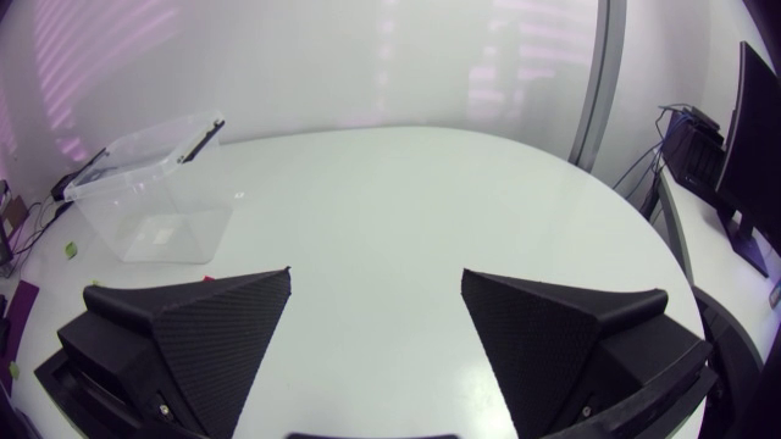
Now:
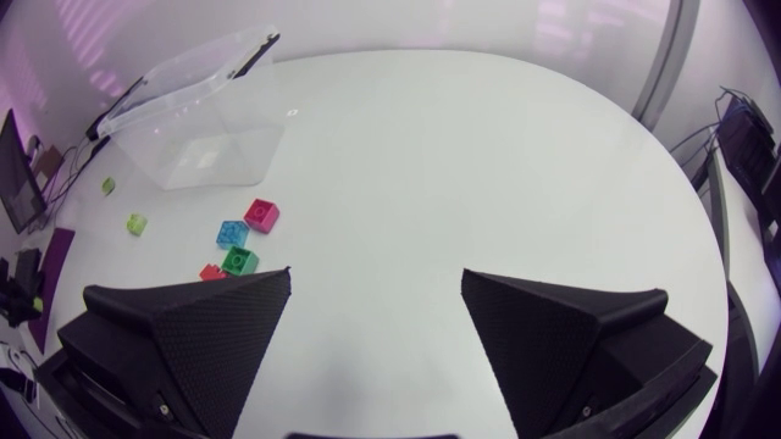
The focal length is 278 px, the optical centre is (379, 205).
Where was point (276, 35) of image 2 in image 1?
[221, 122]
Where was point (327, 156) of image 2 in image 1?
[270, 237]
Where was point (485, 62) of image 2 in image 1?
[420, 136]
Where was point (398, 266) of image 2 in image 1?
[337, 335]
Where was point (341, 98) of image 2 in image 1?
[284, 180]
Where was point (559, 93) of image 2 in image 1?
[492, 155]
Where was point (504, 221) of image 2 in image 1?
[437, 285]
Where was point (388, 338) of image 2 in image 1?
[333, 400]
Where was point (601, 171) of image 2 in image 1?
[535, 222]
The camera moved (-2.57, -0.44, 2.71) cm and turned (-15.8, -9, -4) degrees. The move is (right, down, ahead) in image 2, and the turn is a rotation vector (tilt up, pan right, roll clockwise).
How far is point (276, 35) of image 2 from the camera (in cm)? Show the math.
Match in image 1: (221, 122)
Lens distortion: too large to triangulate
Depth by eye ~ 29.6 cm
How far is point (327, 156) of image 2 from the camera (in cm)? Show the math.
Match in image 1: (270, 237)
Lens distortion: small
Without the rotation = (270, 237) rotated by (15.8, 9, 4) degrees = (318, 154)
Parallax in x = 318 - 327 = -9 px, too small to triangulate
Depth by eye ~ 38.6 cm
